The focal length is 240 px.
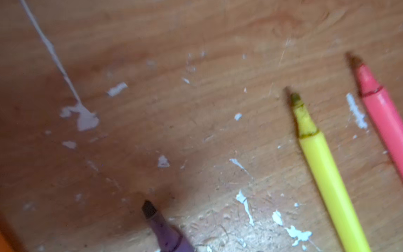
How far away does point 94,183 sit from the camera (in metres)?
0.12

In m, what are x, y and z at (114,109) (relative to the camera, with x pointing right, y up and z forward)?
(-0.045, 0.008, 0.128)

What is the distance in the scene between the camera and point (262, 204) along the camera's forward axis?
5.72 inches

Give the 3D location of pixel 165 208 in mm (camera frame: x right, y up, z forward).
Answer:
(-19, -43, 133)

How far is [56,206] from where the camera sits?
0.399ft

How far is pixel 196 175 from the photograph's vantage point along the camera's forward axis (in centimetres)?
13.7

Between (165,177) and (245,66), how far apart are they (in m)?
0.08

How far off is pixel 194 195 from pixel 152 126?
4.4 centimetres

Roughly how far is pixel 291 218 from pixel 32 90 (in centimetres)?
16.0

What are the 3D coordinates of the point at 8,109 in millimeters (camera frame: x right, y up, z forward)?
(-90, 7, 118)

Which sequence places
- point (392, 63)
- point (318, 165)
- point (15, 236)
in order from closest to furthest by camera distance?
1. point (15, 236)
2. point (318, 165)
3. point (392, 63)

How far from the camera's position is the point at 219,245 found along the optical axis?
0.457 ft

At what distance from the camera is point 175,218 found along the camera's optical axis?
134mm

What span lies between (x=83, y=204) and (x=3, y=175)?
0.121 ft

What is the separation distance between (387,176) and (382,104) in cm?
5.4

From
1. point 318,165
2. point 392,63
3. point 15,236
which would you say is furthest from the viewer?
point 392,63

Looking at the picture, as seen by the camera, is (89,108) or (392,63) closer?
(89,108)

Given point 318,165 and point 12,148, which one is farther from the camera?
point 318,165

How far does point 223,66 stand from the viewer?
0.462 feet

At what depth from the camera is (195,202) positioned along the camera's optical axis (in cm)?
13.6

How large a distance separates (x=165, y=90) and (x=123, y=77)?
22 mm

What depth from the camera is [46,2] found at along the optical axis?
12.2cm

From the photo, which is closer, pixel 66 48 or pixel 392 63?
pixel 66 48
